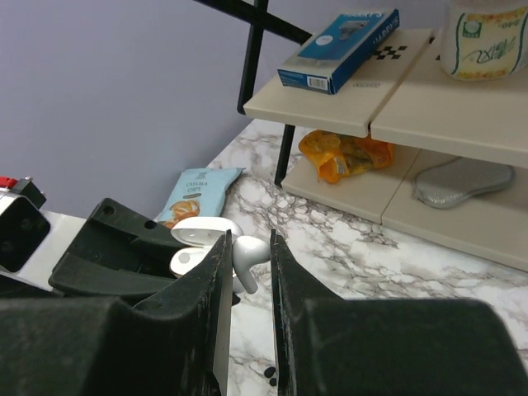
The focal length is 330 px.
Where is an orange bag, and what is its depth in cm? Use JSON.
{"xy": [338, 156], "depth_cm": 60.4}
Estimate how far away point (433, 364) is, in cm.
3.0
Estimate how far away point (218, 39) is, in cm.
82.9
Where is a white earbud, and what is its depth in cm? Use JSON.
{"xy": [250, 249], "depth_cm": 12.7}
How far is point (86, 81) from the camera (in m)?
0.654
